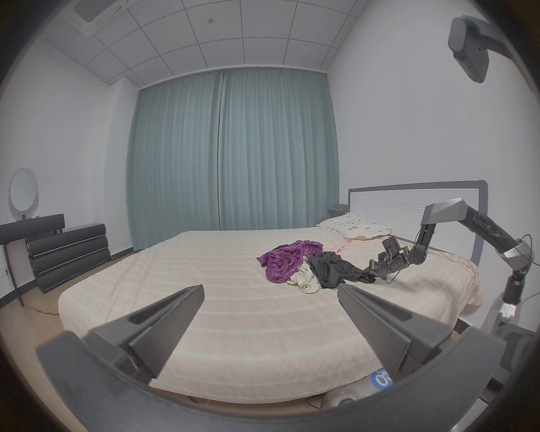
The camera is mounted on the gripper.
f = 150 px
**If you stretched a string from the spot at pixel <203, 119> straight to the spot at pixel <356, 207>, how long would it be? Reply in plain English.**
approx 2.34 metres

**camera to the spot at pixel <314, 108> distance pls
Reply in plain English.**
Close to 1.84 metres.

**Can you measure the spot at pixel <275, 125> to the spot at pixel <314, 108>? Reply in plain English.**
Roughly 0.69 metres.

